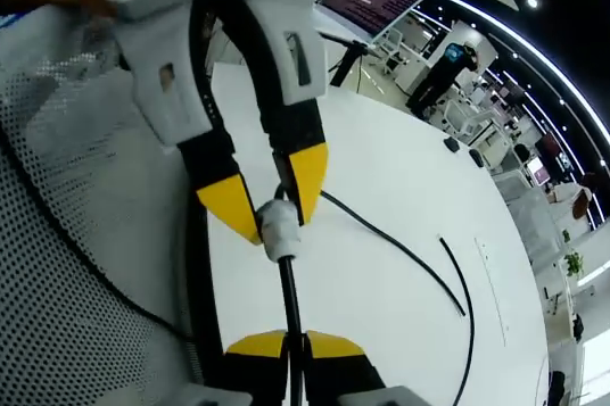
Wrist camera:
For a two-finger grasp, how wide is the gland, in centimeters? 1.9
